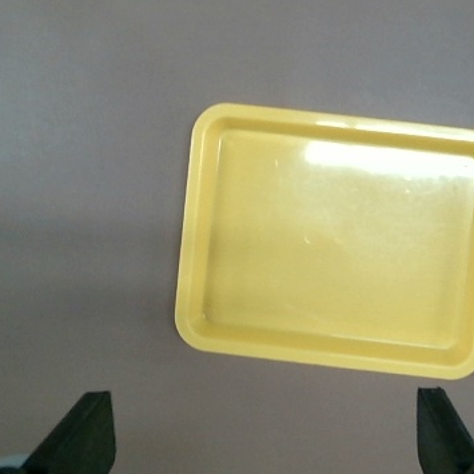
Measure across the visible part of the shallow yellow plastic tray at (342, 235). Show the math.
True size ≈ 26.0 cm
Edge pixels: (326, 363), (354, 118)
Size in pixels = √((354 - 326)² + (363 - 118)²) = 247 px
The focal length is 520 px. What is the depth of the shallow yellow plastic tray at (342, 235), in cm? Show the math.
Distance from the camera = focal length · true size / size in pixels = 520 · 26.0 / 247 = 54.7 cm
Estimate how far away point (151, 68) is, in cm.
56.4
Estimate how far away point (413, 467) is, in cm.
57.6
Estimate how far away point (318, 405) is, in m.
0.576
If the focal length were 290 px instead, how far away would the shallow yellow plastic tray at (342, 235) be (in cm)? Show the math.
Distance from the camera = focal length · true size / size in pixels = 290 · 26.0 / 247 = 30.5 cm
